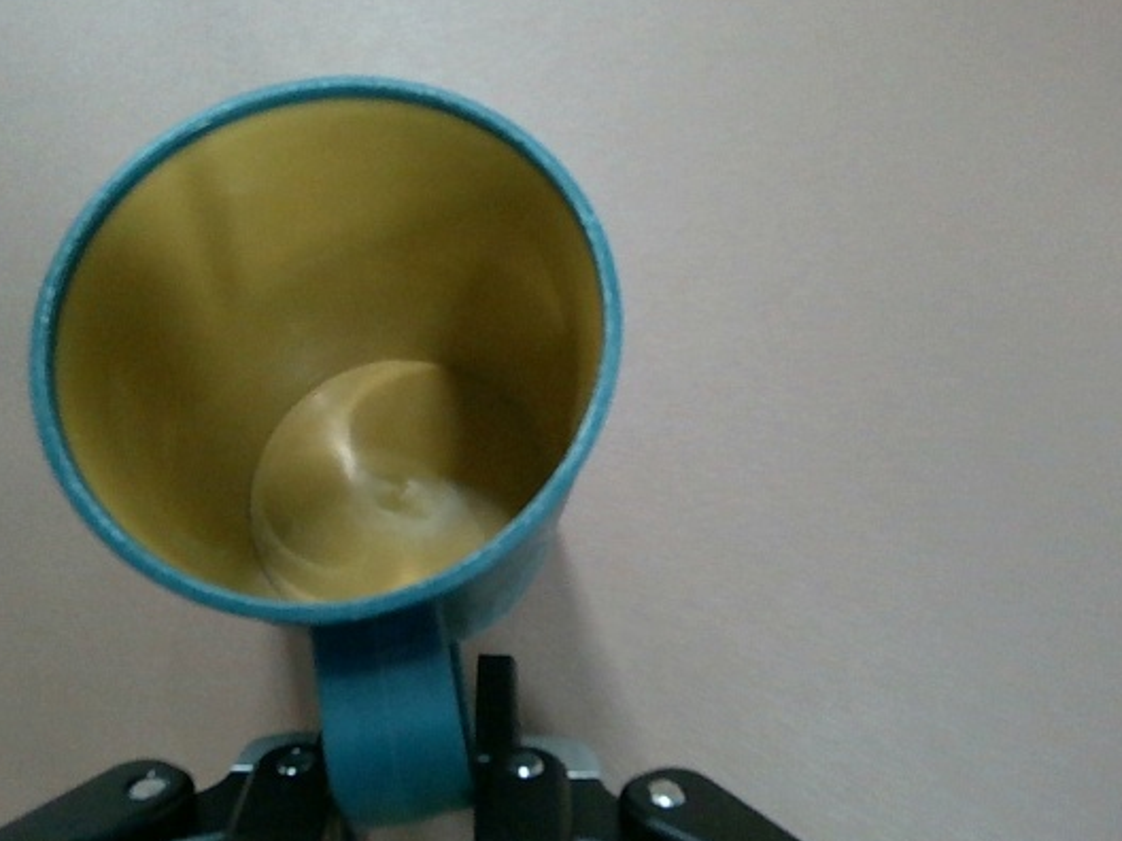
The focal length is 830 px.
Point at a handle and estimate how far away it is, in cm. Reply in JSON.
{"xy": [387, 670], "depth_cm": 11.2}
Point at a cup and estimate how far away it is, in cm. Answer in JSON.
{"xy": [328, 328], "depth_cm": 18.5}
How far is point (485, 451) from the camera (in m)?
0.20
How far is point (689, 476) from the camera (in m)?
0.22
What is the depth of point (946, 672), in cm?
20.3
